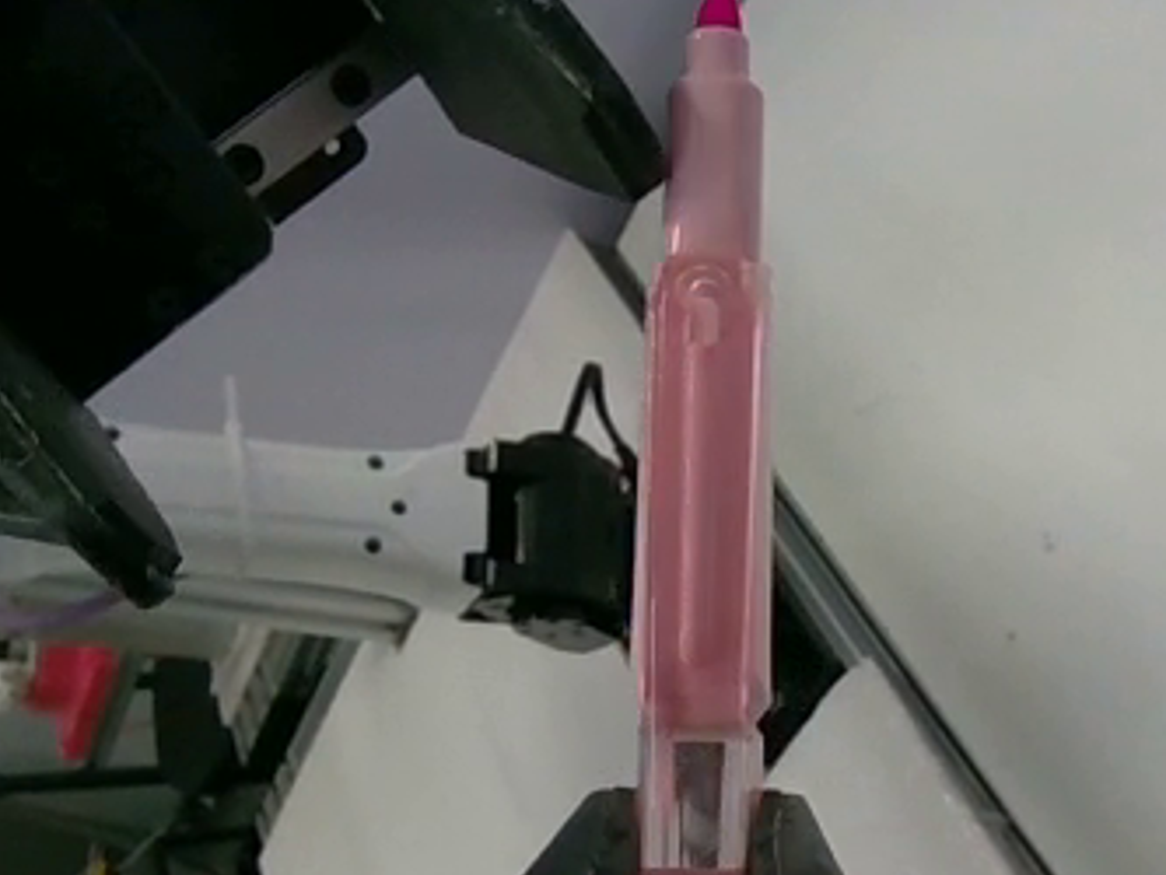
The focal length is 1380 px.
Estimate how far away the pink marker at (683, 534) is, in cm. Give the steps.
True span ≈ 1.3 cm
Edge pixels: (637, 534), (767, 536)
Span in pixels = sqrt((767 - 637)^2 + (536 - 534)^2) = 130 px
Distance = focal length * true span / span in pixels = 1380 * 1.3 / 130 = 13.8 cm
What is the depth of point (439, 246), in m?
0.830
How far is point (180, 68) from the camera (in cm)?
19.8
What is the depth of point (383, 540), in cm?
56.7
